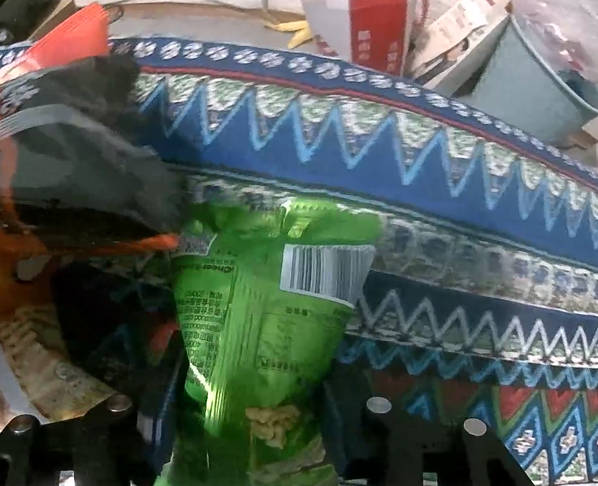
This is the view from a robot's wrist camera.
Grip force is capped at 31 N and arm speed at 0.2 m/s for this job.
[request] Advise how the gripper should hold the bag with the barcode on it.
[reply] Grip it gently but securely, so the packet doesn't slip or burst and the contents aren't crushed.
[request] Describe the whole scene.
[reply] A gripper with dark fingers is at a green snack packet lying over a patterned cloth of blue, white and red zigzags. Other packaging, including a black and orange packet, is on the left. A red and white box and a bluish-grey bin stand in the background.
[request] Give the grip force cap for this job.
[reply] 31 N
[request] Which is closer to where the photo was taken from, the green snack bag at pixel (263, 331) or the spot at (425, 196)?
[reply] the green snack bag at pixel (263, 331)
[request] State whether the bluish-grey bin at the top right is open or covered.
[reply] Open at the top
